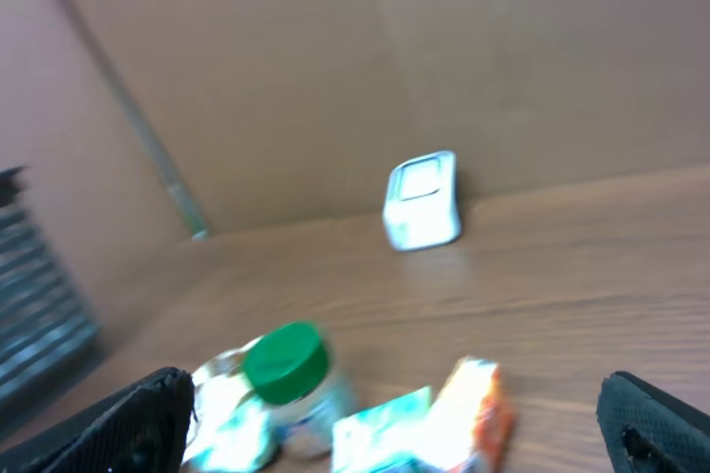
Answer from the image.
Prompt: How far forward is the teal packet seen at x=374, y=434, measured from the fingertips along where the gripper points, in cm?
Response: 12.9 cm

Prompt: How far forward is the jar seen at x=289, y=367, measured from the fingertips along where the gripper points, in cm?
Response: 15.5 cm

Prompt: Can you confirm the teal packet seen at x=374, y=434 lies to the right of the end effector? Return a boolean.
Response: False

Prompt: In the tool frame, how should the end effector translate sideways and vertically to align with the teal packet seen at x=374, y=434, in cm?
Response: 1.7 cm left, 16.5 cm down

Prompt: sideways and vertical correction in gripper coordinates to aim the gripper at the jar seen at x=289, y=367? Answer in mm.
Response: 75 mm left, 132 mm down

